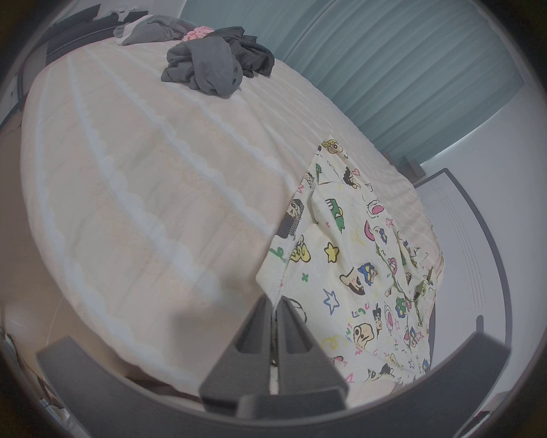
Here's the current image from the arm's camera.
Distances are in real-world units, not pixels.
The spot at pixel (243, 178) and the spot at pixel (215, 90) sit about 0.194 metres from each other.
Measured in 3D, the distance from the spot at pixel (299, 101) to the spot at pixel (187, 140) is 0.466 metres.
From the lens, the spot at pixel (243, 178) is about 0.160 metres away.
